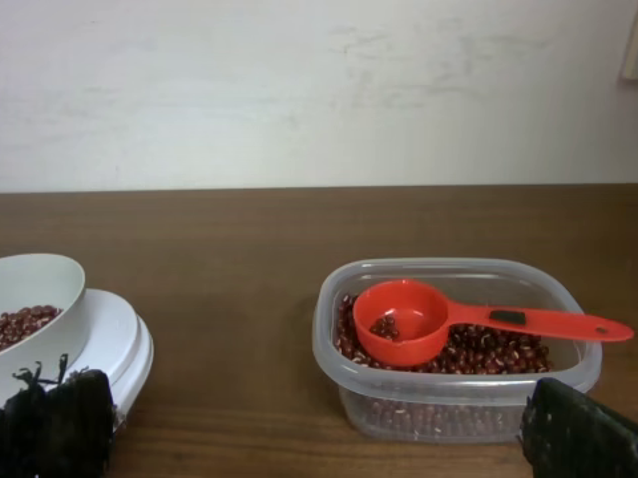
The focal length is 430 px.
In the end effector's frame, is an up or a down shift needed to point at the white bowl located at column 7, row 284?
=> down
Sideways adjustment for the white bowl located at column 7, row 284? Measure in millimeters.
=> 241 mm left
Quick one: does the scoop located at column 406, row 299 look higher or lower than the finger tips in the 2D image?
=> higher
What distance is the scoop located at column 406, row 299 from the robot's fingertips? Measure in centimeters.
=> about 20.4 cm
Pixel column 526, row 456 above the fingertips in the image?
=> no
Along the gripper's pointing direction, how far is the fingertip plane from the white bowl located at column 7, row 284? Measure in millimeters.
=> about 205 mm
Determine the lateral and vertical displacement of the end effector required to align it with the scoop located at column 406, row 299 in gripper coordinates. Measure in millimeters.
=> 54 mm right, then 87 mm down
